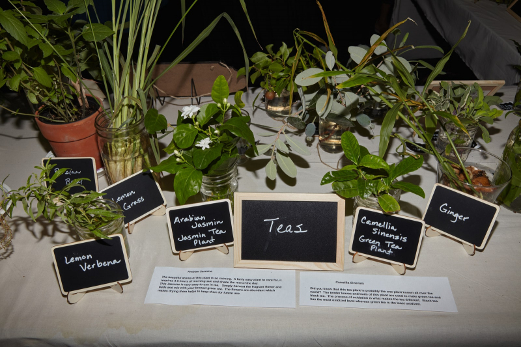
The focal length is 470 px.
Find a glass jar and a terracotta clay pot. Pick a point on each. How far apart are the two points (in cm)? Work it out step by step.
Glass jar: at (124, 148), depth: about 82.2 cm
Terracotta clay pot: at (73, 137), depth: about 85.3 cm
Difference in the image plane: about 10.2 cm
Depth difference = 85.3 - 82.2 = 3.1 cm
Total distance = sqrt(difference in the image plane^2 + depth difference^2) = sqrt(10.2^2 + 3.1^2) = 10.7 cm
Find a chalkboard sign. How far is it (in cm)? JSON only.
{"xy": [288, 230], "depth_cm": 74.8}
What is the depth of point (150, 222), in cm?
83.9
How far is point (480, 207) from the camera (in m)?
0.718
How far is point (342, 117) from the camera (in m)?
0.841
